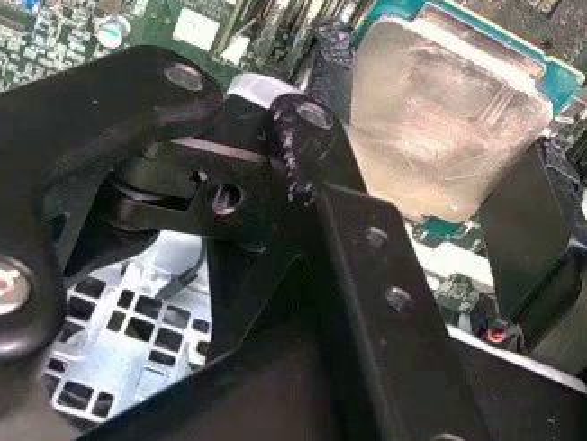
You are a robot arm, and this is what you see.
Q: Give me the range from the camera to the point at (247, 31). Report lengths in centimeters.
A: Maybe 22.3 cm.
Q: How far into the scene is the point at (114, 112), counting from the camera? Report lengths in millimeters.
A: I'd say 92 mm.
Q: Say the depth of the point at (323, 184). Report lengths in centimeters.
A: Roughly 9.6 cm.
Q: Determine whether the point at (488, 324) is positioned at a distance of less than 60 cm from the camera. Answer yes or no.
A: yes
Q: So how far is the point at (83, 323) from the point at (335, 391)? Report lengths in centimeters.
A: It comes to 25.8 cm.
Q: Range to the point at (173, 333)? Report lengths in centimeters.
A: Close to 32.7 cm.
